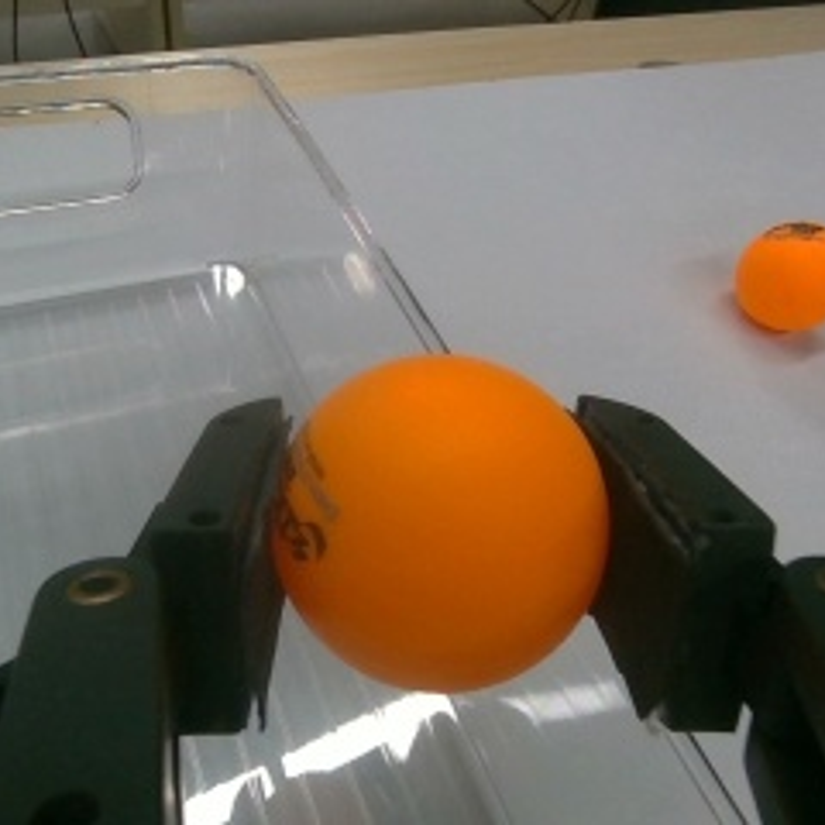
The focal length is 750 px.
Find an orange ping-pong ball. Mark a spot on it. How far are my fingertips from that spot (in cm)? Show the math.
Where the fingertips would meet: pixel (421, 462), depth ≈ 11.4 cm
Orange ping-pong ball: pixel (441, 524), depth ≈ 6.8 cm
Forward = object depth - fingertip depth = 6.8 - 11.4 = -4.6 cm
Right of the fingertips ≈ -0.2 cm
Down from the fingertips ≈ 0.3 cm
Total distance = √(forward² + right² + down²) = √((-4.6)² + (-0.2)² + 0.3²) = 4.6 cm
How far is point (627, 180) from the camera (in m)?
0.345
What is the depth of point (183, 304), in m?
0.260
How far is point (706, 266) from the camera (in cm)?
31.0
